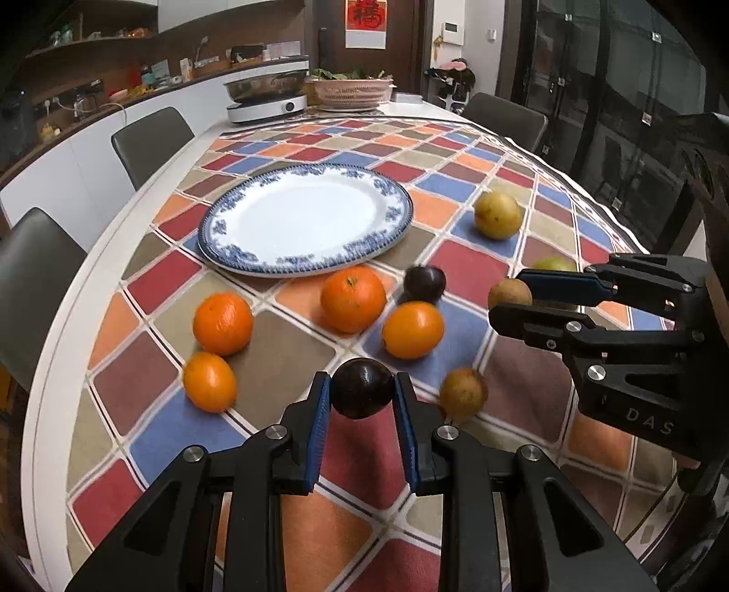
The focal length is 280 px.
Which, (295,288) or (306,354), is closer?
(306,354)

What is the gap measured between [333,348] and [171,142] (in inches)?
38.28

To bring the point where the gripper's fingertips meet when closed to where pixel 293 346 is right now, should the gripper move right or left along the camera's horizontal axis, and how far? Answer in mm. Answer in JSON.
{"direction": "left", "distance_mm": 43}

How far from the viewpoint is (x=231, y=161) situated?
410mm

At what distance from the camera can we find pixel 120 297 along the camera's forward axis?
200 mm

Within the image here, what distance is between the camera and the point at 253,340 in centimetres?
17.5

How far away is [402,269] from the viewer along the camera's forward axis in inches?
8.68

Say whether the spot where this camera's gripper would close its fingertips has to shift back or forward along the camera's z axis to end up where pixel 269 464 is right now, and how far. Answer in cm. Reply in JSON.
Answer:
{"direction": "back", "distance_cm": 6.9}

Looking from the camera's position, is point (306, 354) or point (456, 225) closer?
point (306, 354)

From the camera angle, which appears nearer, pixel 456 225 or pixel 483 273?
pixel 483 273

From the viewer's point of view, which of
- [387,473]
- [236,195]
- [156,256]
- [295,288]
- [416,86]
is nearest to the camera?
[387,473]

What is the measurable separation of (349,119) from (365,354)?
0.658 m

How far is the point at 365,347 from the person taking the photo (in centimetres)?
17.4

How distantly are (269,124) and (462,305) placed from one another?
72.4cm

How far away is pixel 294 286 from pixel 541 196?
391 millimetres

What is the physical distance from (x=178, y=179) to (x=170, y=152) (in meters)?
0.488

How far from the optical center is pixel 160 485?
46 mm

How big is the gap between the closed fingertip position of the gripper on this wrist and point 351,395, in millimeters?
19

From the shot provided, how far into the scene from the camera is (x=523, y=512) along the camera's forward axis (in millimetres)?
44

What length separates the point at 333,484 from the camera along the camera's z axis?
12.0 centimetres

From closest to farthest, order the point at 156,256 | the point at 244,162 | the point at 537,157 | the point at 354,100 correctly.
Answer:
the point at 156,256 → the point at 244,162 → the point at 537,157 → the point at 354,100

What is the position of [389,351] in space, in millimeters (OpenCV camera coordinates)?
(16, 24, 157)

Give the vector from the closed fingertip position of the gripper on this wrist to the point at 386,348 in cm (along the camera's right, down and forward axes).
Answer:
(1.5, -1.3, 2.7)

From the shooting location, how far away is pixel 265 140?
49.0 cm

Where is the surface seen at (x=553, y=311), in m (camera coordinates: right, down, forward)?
(0.089, 0.001, 0.108)

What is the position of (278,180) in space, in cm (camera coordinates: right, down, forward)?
(-10.4, -16.2, 31.5)

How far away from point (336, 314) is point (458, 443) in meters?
0.110
